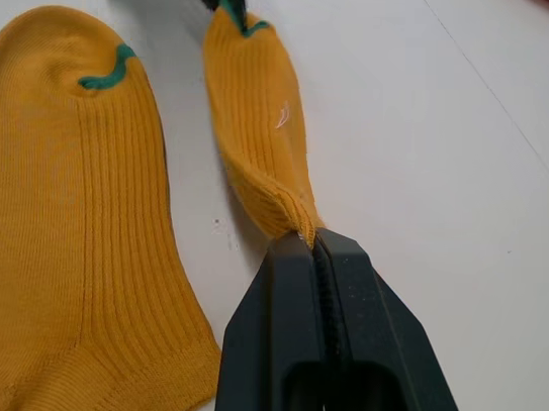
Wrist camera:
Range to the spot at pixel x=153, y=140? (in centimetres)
18.4 cm
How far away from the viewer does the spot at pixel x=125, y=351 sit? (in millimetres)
134 mm
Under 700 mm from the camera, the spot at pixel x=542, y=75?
Yes
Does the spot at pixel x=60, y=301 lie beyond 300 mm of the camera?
No
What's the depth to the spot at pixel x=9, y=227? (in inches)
5.8 in
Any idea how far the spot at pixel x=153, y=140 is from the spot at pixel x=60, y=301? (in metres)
0.081 m
